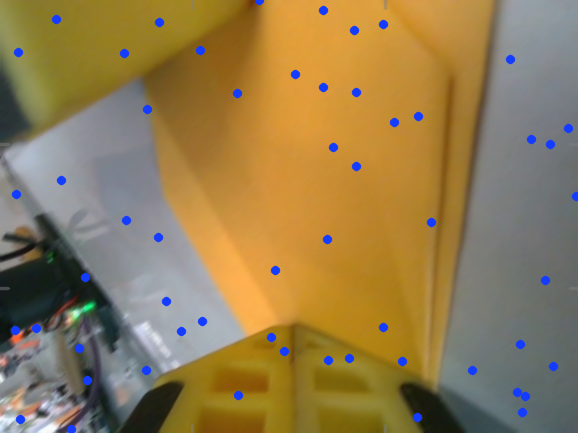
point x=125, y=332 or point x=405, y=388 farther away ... point x=125, y=332
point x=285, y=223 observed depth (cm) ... 8.1
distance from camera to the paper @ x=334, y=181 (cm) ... 6.6
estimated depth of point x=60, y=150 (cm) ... 22.6
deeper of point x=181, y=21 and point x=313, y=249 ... point x=313, y=249
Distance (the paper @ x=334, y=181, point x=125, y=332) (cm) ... 28.4
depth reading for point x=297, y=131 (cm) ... 6.8
